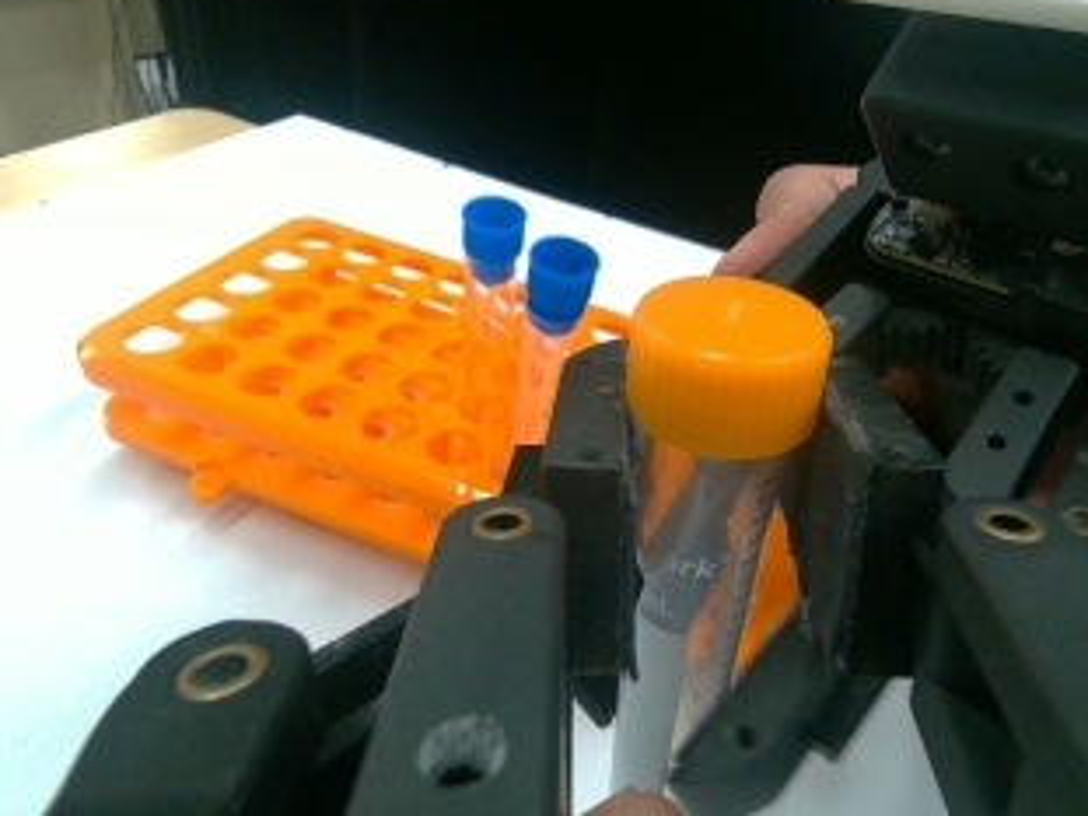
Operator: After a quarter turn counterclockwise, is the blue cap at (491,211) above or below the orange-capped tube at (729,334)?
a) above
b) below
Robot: b) below
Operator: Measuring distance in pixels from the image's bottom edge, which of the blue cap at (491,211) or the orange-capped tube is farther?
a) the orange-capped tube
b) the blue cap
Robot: b) the blue cap
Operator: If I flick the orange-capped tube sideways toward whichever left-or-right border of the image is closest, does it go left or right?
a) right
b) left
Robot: a) right
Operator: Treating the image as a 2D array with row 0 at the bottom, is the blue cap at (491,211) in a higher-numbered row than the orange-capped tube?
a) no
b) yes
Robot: b) yes
